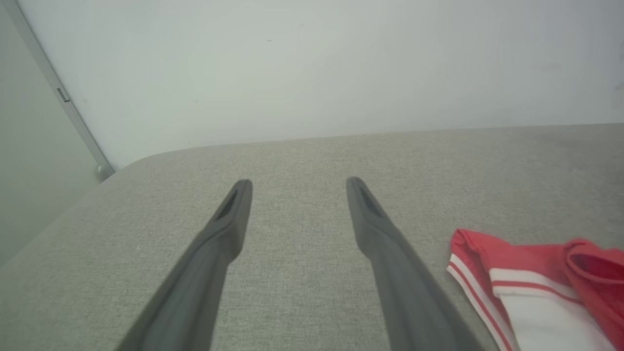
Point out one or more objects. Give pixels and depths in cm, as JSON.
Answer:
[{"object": "narrow grey strip", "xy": [58, 92], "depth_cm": 58.1}, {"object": "plain pale wall", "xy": [312, 63], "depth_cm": 54.3}]

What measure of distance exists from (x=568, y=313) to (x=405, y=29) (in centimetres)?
53.1

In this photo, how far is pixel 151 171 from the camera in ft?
1.309

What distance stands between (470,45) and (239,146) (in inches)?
21.23

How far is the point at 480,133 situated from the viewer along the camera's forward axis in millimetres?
395

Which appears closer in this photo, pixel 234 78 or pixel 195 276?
pixel 195 276

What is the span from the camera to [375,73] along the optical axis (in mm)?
549

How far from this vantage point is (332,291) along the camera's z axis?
0.616ft

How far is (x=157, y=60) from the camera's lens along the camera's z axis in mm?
553

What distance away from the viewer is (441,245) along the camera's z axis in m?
0.210

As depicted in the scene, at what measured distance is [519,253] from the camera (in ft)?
0.537

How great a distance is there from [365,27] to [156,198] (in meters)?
0.504

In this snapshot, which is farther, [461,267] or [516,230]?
[516,230]

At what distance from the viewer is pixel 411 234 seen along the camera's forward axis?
0.223 metres

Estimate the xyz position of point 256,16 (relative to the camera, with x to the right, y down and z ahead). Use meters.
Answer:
(-0.118, -0.323, 0.498)

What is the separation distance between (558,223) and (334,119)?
470mm

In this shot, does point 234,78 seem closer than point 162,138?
Yes

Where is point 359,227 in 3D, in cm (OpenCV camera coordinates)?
(1.7, 2.1, 8.6)
